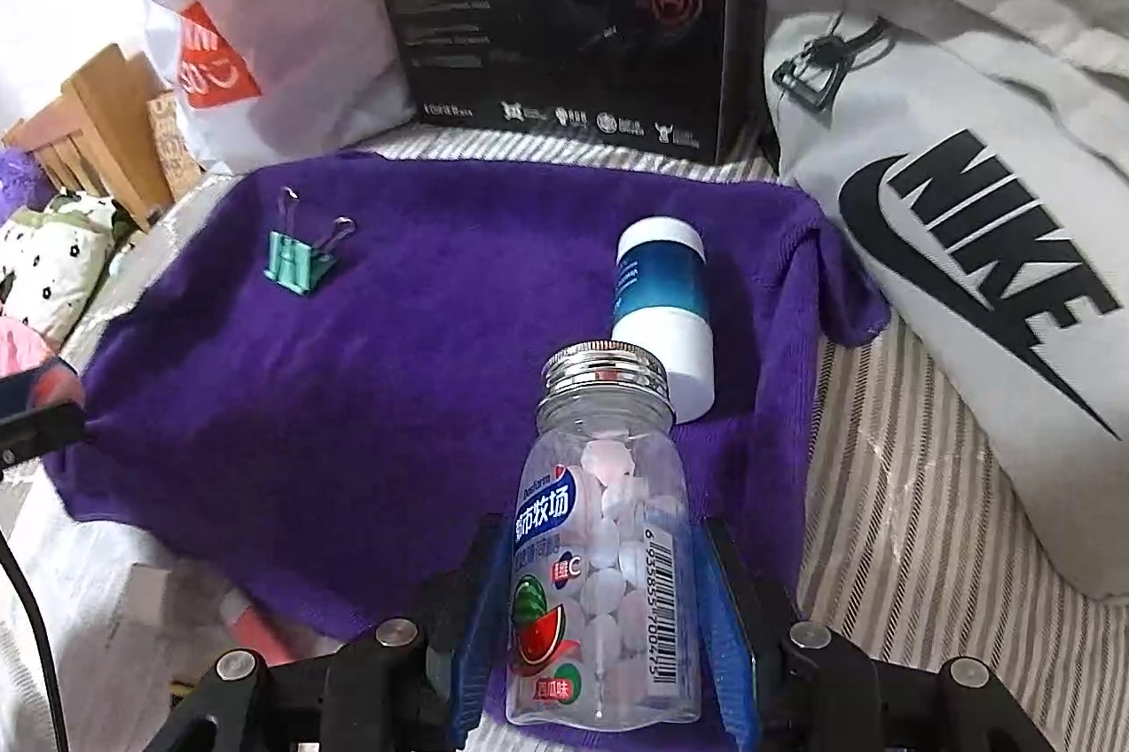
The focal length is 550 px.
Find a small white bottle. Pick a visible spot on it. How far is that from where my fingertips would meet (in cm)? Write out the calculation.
Where the fingertips would meet: pixel (609, 542), depth: about 12.9 cm
Small white bottle: pixel (659, 310), depth: about 18.2 cm
Ahead = object depth - fingertip depth = 18.2 - 12.9 = 5.3 cm
Right of the fingertips: about 1.7 cm
Down from the fingertips: about -6.4 cm
Distance = sqrt(ahead^2 + right^2 + down^2) = sqrt(5.3^2 + 1.7^2 + (-6.4)^2) = 8.5 cm
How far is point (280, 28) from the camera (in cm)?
22.6
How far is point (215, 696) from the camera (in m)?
0.054
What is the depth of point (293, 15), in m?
0.226
